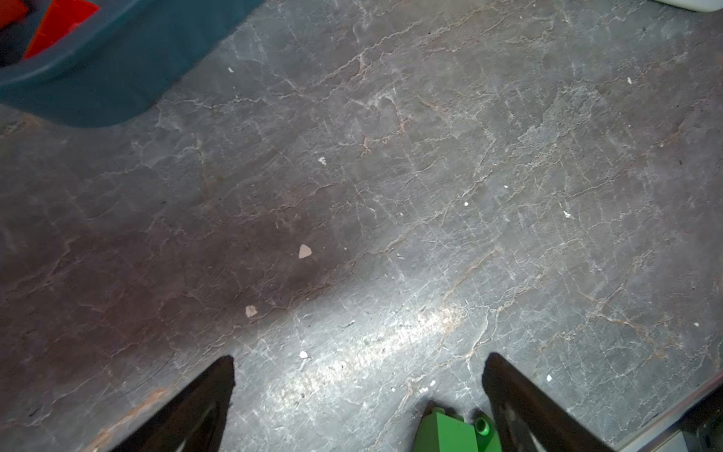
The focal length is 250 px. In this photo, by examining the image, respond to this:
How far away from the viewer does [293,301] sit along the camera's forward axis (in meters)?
0.168

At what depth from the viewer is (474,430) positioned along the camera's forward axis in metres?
0.175

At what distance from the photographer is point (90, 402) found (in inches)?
5.69

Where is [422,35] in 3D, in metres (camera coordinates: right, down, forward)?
(0.049, -0.136, 0.195)

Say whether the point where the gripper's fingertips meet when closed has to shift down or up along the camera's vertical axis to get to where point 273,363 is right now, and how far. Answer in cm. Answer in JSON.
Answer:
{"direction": "down", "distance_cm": 3.3}

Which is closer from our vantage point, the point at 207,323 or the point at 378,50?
the point at 207,323

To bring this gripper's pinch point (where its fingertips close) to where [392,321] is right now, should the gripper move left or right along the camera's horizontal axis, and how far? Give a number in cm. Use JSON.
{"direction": "right", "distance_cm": 2.5}

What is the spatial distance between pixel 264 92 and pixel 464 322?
210 millimetres

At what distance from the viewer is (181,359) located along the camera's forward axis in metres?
0.154

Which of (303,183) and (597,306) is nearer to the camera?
(303,183)

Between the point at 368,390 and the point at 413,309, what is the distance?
6.0 centimetres

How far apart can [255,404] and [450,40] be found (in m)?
0.281

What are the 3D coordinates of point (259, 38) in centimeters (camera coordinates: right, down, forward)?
(-6.7, -11.7, 17.1)

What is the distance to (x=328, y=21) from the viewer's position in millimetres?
181

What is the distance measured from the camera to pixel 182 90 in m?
0.161

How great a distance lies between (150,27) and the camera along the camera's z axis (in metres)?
0.112

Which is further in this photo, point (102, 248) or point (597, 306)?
point (597, 306)

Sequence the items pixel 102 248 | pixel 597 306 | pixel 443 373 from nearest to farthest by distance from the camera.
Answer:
pixel 102 248 < pixel 443 373 < pixel 597 306

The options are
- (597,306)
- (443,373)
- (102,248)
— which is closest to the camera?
(102,248)

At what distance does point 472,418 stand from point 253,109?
25.9 centimetres

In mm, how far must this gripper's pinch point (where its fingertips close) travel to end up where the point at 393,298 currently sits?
91

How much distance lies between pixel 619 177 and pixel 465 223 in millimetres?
160

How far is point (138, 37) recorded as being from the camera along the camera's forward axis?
0.364ft

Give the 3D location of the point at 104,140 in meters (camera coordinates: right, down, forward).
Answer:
(-0.152, -0.046, 0.151)

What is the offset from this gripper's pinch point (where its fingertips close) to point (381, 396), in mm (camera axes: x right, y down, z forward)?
(17, 61, 83)

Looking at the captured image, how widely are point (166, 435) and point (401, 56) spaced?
8.86 inches

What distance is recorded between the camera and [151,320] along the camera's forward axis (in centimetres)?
15.2
